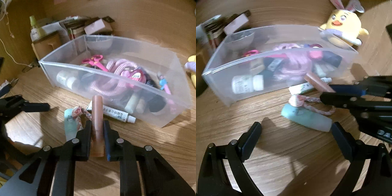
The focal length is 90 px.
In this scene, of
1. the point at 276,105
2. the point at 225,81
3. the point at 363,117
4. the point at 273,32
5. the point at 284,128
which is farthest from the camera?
the point at 273,32

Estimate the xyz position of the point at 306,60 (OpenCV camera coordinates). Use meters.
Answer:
(0.018, -0.053, 0.122)

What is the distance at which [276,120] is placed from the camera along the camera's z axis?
12.8 cm

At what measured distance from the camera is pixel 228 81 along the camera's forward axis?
96mm

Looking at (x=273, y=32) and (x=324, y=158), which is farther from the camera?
(x=273, y=32)

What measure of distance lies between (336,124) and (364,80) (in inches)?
3.31

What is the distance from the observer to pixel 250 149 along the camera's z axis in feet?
0.245

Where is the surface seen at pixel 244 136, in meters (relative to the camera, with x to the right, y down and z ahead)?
(-0.050, 0.039, 0.080)

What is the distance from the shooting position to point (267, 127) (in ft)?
0.394

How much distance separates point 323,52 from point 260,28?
171 mm

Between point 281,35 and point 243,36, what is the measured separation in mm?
102

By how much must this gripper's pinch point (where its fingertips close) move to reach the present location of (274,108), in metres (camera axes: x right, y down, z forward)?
(-0.034, -0.019, 0.008)

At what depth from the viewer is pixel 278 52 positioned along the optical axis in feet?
0.311

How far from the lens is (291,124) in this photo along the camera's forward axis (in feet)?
0.413

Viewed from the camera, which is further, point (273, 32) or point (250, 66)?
point (273, 32)

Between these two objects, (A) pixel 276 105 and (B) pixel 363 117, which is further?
(A) pixel 276 105

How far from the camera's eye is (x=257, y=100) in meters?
0.143

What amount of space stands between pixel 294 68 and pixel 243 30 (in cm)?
17.7

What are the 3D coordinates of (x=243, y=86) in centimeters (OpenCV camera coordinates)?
(-7.1, -1.6, 11.7)

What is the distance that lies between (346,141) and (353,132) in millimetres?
74

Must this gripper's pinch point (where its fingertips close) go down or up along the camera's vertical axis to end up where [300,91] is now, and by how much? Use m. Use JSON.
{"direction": "up", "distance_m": 0.044}

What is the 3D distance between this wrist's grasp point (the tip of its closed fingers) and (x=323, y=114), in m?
0.043

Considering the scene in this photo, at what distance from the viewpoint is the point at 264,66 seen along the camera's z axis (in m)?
0.106

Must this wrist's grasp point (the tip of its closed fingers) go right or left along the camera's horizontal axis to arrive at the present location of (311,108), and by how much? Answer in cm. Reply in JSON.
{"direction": "right", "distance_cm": 2.2}

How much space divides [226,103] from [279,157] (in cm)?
11.5

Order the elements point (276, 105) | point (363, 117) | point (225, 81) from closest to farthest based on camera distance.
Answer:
1. point (363, 117)
2. point (225, 81)
3. point (276, 105)

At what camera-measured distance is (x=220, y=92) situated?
99mm
